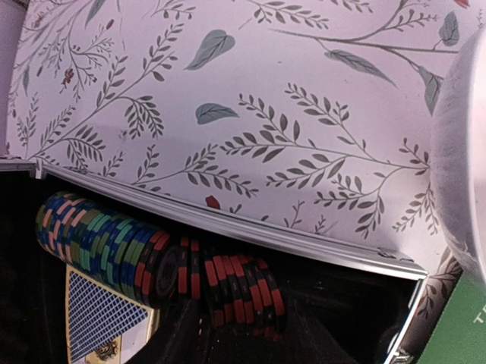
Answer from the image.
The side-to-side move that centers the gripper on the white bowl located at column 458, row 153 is 0.06 metres right.
